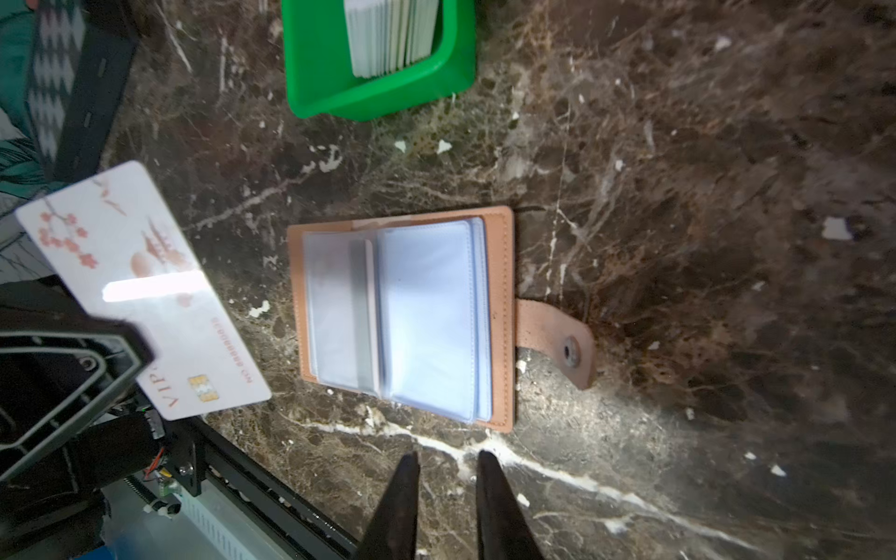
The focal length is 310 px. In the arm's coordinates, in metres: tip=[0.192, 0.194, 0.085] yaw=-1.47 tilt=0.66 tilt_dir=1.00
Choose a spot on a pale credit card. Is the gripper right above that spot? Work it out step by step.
Pale credit card: pixel (104, 230)
Going straight down, the gripper lands at: (515, 392)
Error right in the image ≈ -0.103 m
Error up in the image ≈ 0.070 m
Image right, in the arm's axes = (cos(yaw), sin(yaw)) = (cos(-1.47), sin(-1.47)) = (0.101, -0.995)
Image up, in the arm's axes = (-sin(yaw), cos(yaw)) = (0.995, 0.101)
Move = error right × image right + error up × image up = -0.103 × (0.101, -0.995) + 0.070 × (0.995, 0.101) = (0.059, 0.110) m
Target = tip + move = (0.192, 0.194) + (0.059, 0.110) = (0.251, 0.304) m
Length of the move = √(0.059² + 0.110²) = 0.125 m
Lined up (within 0.02 m)? 0.125 ≥ 0.02, so no
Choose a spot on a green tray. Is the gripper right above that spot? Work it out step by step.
Green tray: pixel (424, 76)
Going straight down, the gripper lands at: (515, 392)
Error right in the image ≈ -0.023 m
Error up in the image ≈ 0.126 m
Image right, in the arm's axes = (cos(yaw), sin(yaw)) = (cos(-1.47), sin(-1.47)) = (0.101, -0.995)
Image up, in the arm's axes = (-sin(yaw), cos(yaw)) = (0.995, 0.101)
Move = error right × image right + error up × image up = -0.023 × (0.101, -0.995) + 0.126 × (0.995, 0.101) = (0.123, 0.036) m
Target = tip + move = (0.192, 0.194) + (0.123, 0.036) = (0.315, 0.230) m
Length of the move = √(0.123² + 0.036²) = 0.128 m
Lined up (within 0.02 m)? 0.128 ≥ 0.02, so no
